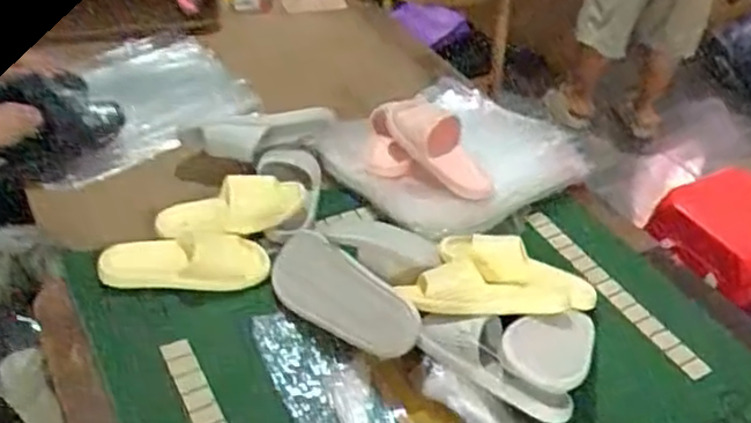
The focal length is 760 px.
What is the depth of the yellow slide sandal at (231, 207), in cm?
119.0
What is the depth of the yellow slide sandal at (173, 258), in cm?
114.3
